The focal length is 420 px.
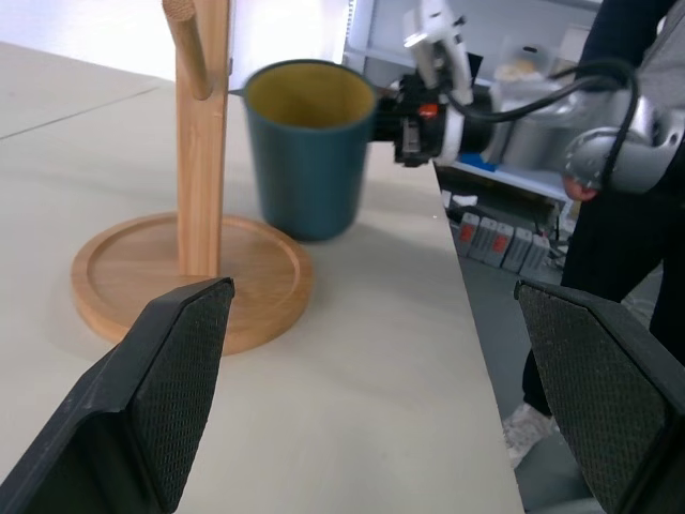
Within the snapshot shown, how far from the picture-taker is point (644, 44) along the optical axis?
631 mm

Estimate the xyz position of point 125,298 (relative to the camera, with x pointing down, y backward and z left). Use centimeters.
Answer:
(2.2, -23.0, 11.9)

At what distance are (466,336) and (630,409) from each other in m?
0.22

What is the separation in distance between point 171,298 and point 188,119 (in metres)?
0.15

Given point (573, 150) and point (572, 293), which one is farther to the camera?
point (573, 150)

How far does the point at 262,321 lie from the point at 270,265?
0.171ft

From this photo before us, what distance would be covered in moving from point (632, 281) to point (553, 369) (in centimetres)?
85.7

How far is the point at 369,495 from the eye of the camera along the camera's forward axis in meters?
0.18

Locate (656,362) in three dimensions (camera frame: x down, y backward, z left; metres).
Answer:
(0.016, -0.065, -0.049)

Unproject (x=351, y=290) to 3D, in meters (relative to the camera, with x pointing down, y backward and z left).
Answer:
(0.023, -0.303, -0.006)

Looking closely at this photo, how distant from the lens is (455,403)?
0.755ft

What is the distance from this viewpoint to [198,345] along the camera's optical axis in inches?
3.21

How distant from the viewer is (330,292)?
0.30 meters

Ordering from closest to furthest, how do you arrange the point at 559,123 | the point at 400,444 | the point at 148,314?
1. the point at 148,314
2. the point at 400,444
3. the point at 559,123

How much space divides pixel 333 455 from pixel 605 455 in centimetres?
14.3

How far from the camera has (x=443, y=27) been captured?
0.26 metres

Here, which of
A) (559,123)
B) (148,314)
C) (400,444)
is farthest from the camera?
(559,123)

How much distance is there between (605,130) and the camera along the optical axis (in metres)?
0.29

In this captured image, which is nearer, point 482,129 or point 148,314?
point 148,314

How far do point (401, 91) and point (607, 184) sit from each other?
0.560 feet

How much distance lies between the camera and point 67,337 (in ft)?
0.71

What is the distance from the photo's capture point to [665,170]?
0.981 ft
